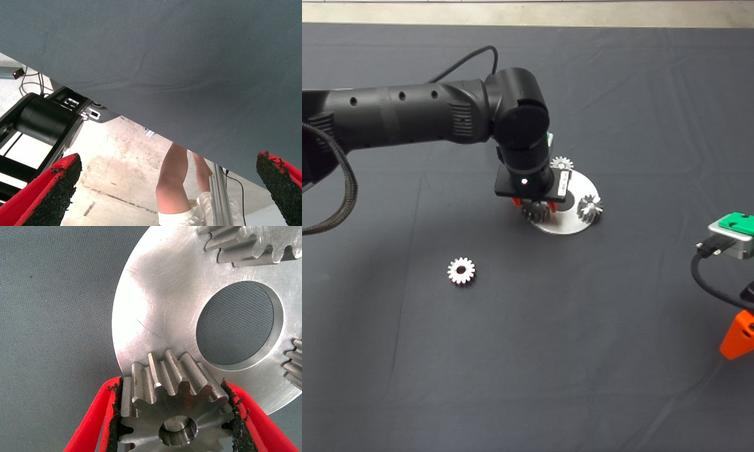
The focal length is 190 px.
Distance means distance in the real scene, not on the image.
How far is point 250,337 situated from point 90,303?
3.75 inches

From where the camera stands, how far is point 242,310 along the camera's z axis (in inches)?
4.18

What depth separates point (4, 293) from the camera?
0.290ft

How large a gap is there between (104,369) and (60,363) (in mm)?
25

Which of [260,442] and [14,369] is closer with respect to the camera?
[260,442]

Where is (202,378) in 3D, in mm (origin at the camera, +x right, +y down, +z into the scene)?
(19, 15, 73)

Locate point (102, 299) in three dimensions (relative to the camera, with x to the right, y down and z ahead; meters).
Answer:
(-0.026, -0.021, 0.095)

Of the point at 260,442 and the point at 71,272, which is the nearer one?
the point at 260,442

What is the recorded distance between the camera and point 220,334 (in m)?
0.110

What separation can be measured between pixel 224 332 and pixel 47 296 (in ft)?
0.323

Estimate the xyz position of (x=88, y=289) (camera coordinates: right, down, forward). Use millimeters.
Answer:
(-33, -26, 92)

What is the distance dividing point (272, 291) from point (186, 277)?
5.0 cm

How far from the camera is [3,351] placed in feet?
0.318

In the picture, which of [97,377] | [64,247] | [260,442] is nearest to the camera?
[260,442]

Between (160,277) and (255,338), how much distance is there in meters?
0.071

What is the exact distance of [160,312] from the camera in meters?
0.093

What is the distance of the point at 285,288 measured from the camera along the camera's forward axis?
0.325 feet

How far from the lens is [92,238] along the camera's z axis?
0.281 feet

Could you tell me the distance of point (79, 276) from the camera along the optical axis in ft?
0.295

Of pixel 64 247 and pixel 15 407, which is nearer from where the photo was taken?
pixel 64 247

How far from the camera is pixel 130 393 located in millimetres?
80

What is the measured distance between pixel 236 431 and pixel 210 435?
11 mm

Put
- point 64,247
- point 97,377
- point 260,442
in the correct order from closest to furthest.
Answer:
point 260,442 → point 64,247 → point 97,377
